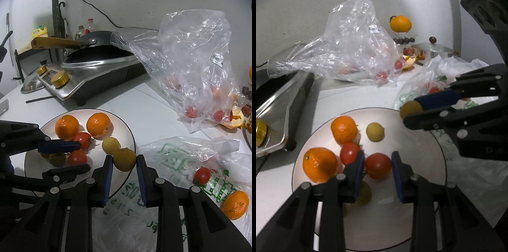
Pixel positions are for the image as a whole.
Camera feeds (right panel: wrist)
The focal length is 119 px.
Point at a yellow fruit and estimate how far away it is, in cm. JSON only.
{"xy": [375, 131], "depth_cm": 14.9}
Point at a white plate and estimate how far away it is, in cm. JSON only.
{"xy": [398, 217], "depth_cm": 8.8}
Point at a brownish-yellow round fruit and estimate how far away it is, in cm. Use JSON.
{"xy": [410, 111], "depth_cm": 12.1}
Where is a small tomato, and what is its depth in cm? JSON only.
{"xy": [349, 153], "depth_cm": 12.6}
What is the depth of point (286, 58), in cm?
24.9
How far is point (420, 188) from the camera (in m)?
0.07
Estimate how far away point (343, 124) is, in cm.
14.1
